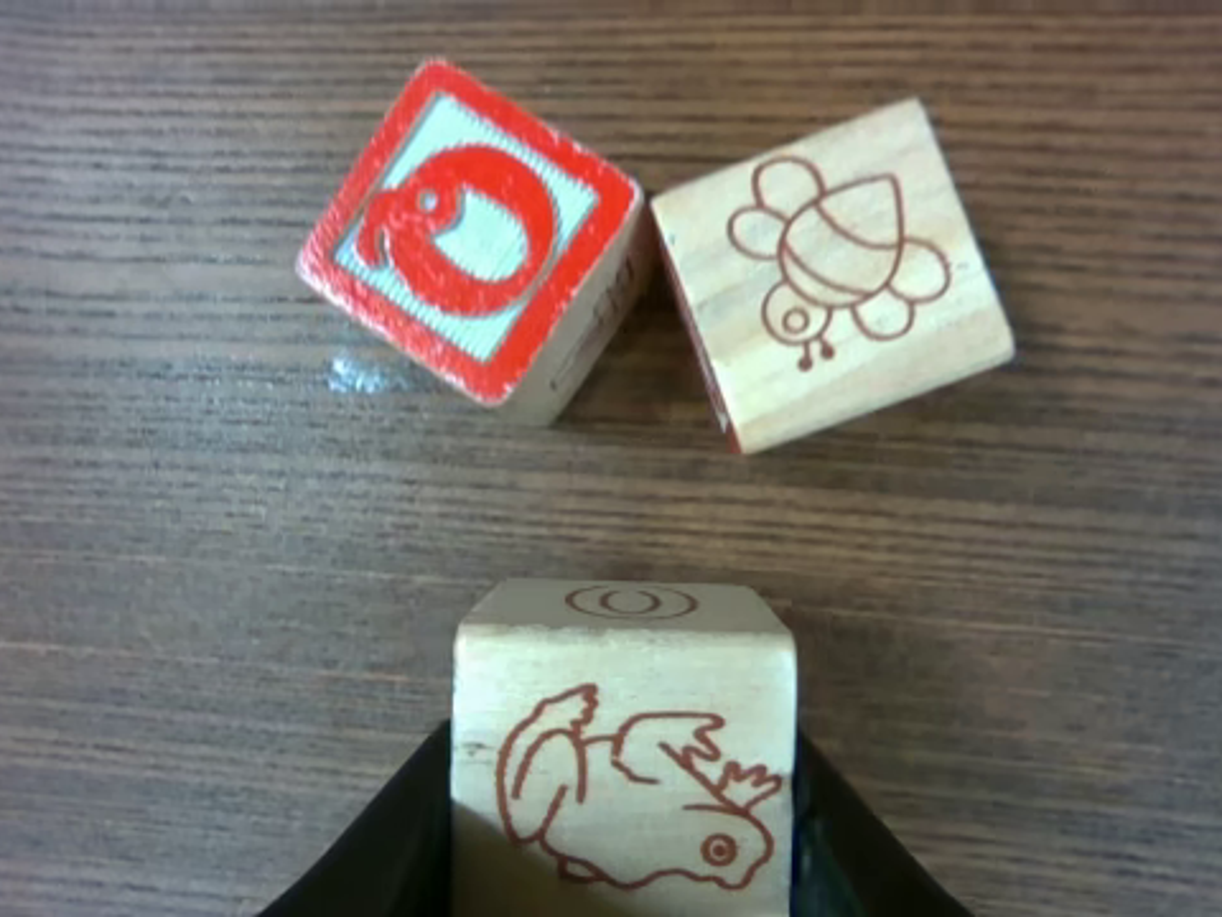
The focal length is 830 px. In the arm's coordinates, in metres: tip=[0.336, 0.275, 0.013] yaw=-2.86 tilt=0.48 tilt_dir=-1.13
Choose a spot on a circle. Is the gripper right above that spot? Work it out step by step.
Circle: pixel (716, 844)
Spot straight below the gripper: (619, 759)
Gap right in the image ≈ 0.010 m
Gap up in the image ≈ -0.001 m
Image right, in the arm's axes = (cos(yaw), sin(yaw)) = (cos(-2.86), sin(-2.86)) = (-0.961, -0.278)
Image up, in the arm's axes = (-sin(yaw), cos(yaw)) = (0.278, -0.961)
Move = gap right * image right + gap up * image up = 0.010 * (-0.961, -0.278) + (-0.001) * (0.278, -0.961) = (-0.010, -0.002) m
Target = tip + move = (0.336, 0.275) + (-0.010, -0.002) = (0.326, 0.273) m
Length of the move = sqrt((-0.010)^2 + (-0.002)^2) = 0.010 m
Lined up (within 0.02 m)? 0.010 < 0.02, so yes
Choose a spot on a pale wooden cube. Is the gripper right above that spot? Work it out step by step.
Pale wooden cube: pixel (625, 678)
Spot straight below the gripper: (619, 759)
Gap right in the image ≈ 0.002 m
Gap up in the image ≈ 0.015 m
Image right, in the arm's axes = (cos(yaw), sin(yaw)) = (cos(-2.86), sin(-2.86)) = (-0.961, -0.278)
Image up, in the arm's axes = (-sin(yaw), cos(yaw)) = (0.278, -0.961)
Move = gap right * image right + gap up * image up = 0.002 * (-0.961, -0.278) + 0.015 * (0.278, -0.961) = (0.002, -0.015) m
Target = tip + move = (0.336, 0.275) + (0.002, -0.015) = (0.338, 0.260) m
Length of the move = sqrt(0.002^2 + (-0.015)^2) = 0.015 m
Lined up (within 0.02 m)? 0.015 < 0.02, so yes
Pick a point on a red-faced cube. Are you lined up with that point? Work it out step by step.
Red-faced cube: pixel (479, 245)
Spot straight below the gripper: (619, 759)
Gap right in the image ≈ -0.015 m
Gap up in the image ≈ 0.057 m
Image right, in the arm's axes = (cos(yaw), sin(yaw)) = (cos(-2.86), sin(-2.86)) = (-0.961, -0.278)
Image up, in the arm's axes = (-sin(yaw), cos(yaw)) = (0.278, -0.961)
Move = gap right * image right + gap up * image up = -0.015 * (-0.961, -0.278) + 0.057 * (0.278, -0.961) = (0.030, -0.051) m
Target = tip + move = (0.336, 0.275) + (0.030, -0.051) = (0.366, 0.224) m
Length of the move = sqrt(0.030^2 + (-0.051)^2) = 0.059 m
Lined up (within 0.02 m)? 0.059 >= 0.02, so no
